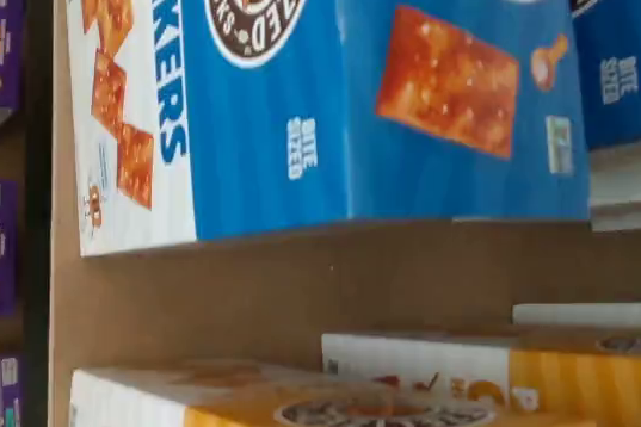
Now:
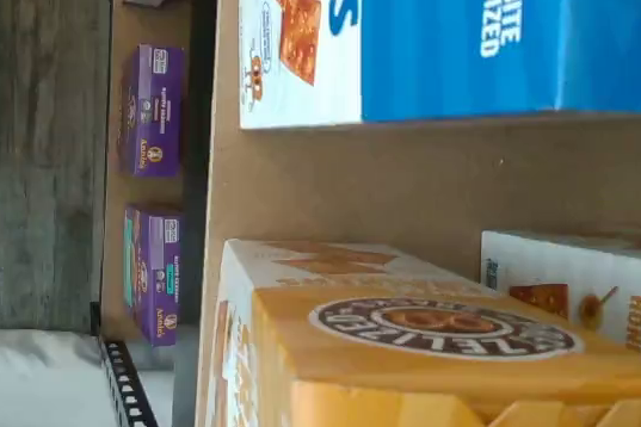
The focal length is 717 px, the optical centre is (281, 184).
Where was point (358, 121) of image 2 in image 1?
[194, 240]
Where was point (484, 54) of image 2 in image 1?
[291, 177]
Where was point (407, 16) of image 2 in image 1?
[228, 146]
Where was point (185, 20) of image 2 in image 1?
[18, 152]
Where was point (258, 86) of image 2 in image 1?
[97, 213]
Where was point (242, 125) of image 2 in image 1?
[83, 253]
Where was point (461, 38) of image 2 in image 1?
[273, 164]
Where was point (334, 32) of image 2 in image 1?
[167, 161]
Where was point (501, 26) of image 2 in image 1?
[302, 154]
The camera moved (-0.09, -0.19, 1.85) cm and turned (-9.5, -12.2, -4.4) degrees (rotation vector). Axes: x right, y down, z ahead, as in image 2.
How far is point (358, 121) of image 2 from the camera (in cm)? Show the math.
Same point in image 1: (194, 240)
Lens distortion: small
Without the rotation = (194, 240) rotated by (9.5, 12.2, 4.4) degrees = (348, 120)
Parallax in x = 348 - 358 = -10 px
Pixels from centre = 348 - 281 = 67 px
Depth = (focal length · move right - pixels from centre · move ahead) / parallax = (717 · (-0.09) - 67 · 1.85) / (-10) = (-64.53 - 123.95) / (-10) = -188.48 / (-10) = 18.8 cm
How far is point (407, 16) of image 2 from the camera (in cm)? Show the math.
Same point in image 1: (228, 146)
Lens distortion: small
Without the rotation = (228, 146) rotated by (9.5, 12.2, 4.4) degrees = (390, 25)
Parallax in x = 390 - 407 = -17 px
Pixels from centre = 390 - 281 = 109 px
Depth = (focal length · move right - pixels from centre · move ahead) / parallax = (717 · (-0.09) - 109 · 1.85) / (-17) = (-64.53 - 201.65) / (-17) = -266.18 / (-17) = 15.7 cm
